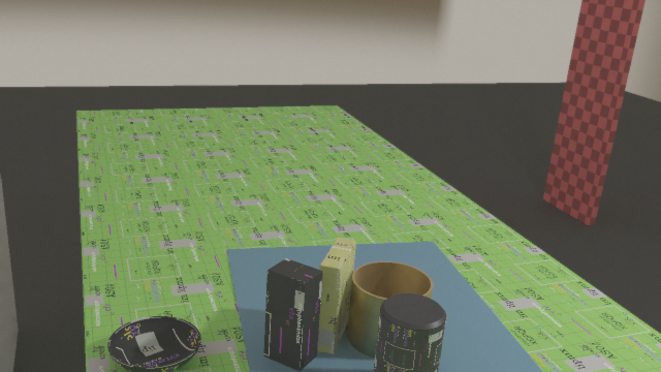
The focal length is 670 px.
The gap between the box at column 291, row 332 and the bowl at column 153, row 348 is 76 mm.
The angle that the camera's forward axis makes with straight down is 69 deg.
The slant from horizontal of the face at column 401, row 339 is 90 deg.
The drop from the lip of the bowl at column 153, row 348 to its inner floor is 27 mm.
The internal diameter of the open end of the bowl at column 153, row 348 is 103 mm.
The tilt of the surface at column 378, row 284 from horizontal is 90 deg.
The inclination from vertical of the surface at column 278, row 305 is 0 deg.
